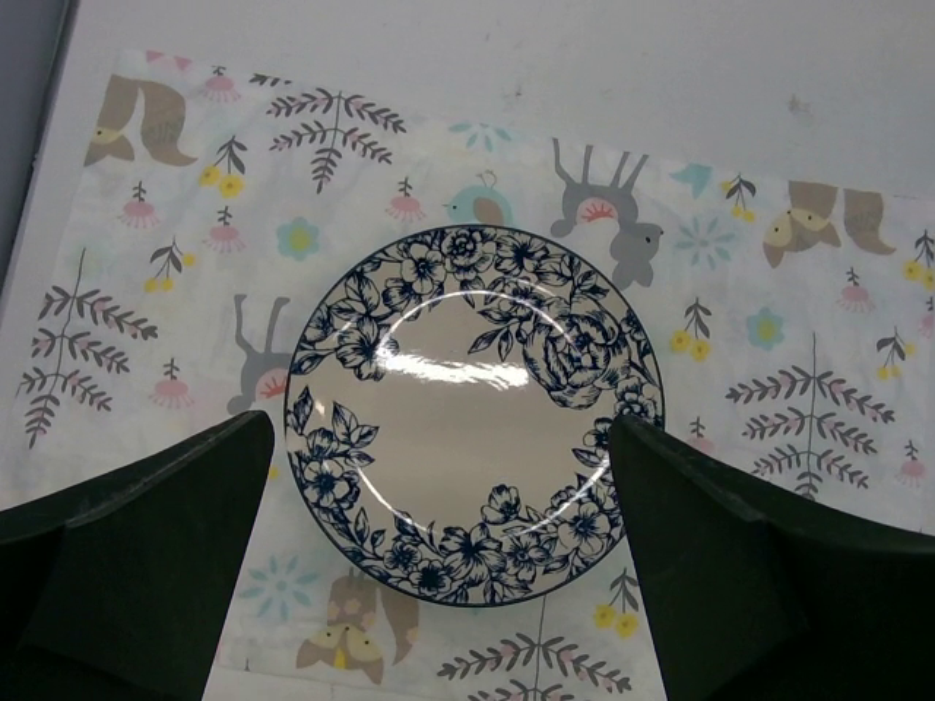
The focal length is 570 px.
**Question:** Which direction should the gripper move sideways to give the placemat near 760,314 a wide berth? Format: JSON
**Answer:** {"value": "left"}

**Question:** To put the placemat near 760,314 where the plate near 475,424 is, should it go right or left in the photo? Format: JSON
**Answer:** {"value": "left"}

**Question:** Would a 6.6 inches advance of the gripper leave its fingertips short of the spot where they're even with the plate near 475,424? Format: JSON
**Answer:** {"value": false}

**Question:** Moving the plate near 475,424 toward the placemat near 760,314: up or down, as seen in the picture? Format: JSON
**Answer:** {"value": "up"}

